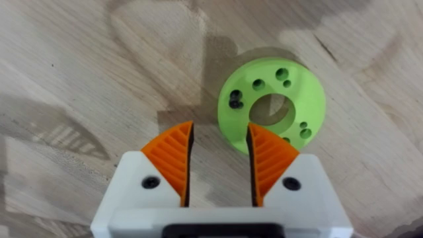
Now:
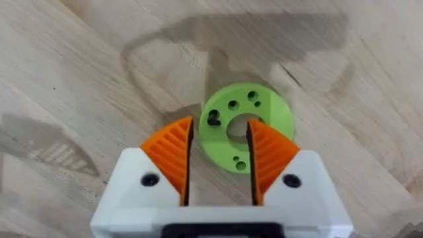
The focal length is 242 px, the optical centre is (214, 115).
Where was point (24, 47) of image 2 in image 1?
[12, 16]
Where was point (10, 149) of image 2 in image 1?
[12, 132]
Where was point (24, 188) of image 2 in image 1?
[31, 171]
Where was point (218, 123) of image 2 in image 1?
[240, 105]
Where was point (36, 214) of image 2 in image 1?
[47, 196]
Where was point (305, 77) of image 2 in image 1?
[342, 50]
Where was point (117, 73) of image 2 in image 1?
[123, 46]
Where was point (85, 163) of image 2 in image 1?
[93, 146]
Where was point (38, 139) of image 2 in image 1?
[40, 121]
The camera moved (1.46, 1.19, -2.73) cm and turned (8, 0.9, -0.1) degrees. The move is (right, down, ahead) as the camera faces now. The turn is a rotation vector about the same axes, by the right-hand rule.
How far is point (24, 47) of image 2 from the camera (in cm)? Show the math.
In image 1: (12, 16)
Lens distortion: small
Without the rotation = (12, 16) rotated by (-8, -0.9, 0.1) degrees = (15, 52)
Parallax in x = 15 - 24 = -9 px, too small to triangulate
Estimated depth ≈ 21.9 cm
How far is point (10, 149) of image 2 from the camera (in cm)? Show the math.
In image 1: (12, 132)
Lens distortion: small
Without the rotation = (12, 132) rotated by (-8, -0.9, 0.1) degrees = (1, 167)
Parallax in y = 167 - 149 = 18 px
Pixels from centre = 167 - 115 = 52 px
Depth = (focal length · move down - pixels from centre · move ahead) / parallax = (242 · 1.19 - 52 · (-2.73)) / 18 = (287.98 - (-141.96)) / 18 = 429.94 / 18 = 23.9 cm
